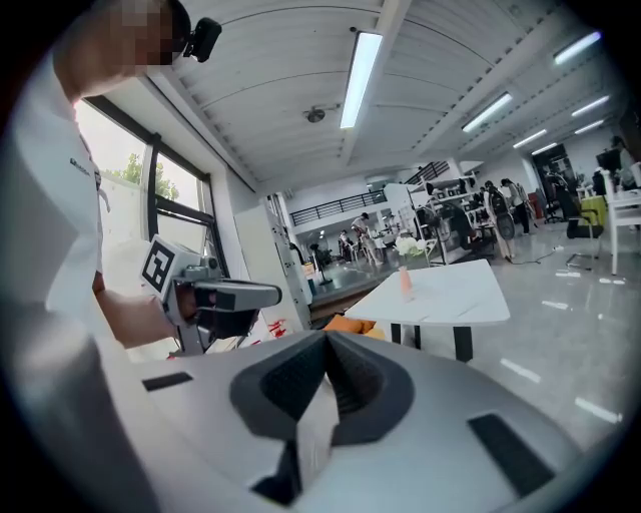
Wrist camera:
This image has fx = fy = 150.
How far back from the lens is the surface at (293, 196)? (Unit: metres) 5.07 m
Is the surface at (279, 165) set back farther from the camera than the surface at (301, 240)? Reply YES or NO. NO
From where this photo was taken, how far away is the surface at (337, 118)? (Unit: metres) 1.76 m
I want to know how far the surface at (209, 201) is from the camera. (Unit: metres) 1.61 m
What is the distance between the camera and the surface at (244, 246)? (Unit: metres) 1.68 m
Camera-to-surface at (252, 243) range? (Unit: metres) 1.69 m
